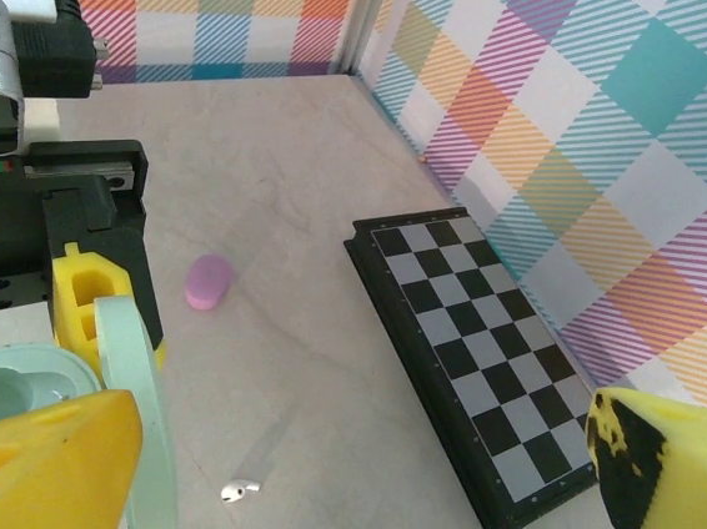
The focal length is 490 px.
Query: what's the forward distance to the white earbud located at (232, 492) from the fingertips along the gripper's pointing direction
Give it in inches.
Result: 7.7 in
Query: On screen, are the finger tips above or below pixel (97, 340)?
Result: below
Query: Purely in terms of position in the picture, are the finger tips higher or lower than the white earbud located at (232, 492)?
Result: higher
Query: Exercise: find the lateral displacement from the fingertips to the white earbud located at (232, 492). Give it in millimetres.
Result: 104 mm left
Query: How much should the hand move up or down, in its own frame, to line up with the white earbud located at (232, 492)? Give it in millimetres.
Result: 296 mm down
